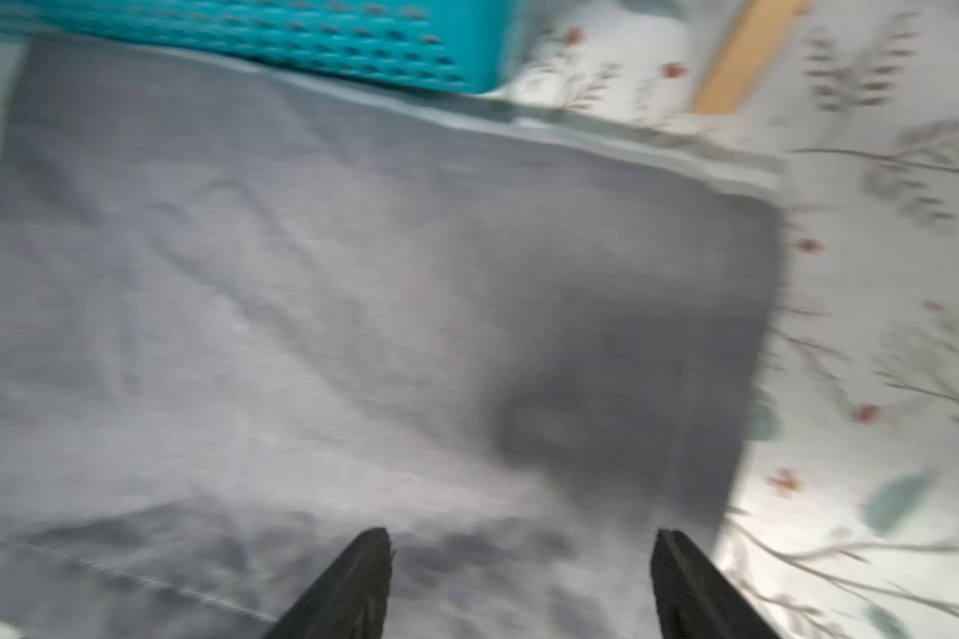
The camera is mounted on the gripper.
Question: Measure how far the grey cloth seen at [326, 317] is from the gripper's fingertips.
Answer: 11.3 centimetres

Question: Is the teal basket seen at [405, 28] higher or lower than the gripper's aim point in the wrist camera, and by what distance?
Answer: up by 10.9 centimetres

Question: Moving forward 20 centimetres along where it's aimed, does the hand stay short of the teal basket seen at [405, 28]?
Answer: no

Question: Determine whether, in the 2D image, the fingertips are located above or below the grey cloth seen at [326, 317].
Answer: below

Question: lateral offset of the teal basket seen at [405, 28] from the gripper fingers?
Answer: left by 3.9 centimetres

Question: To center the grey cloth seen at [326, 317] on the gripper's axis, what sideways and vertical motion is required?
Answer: left by 8.0 centimetres, up by 2.2 centimetres

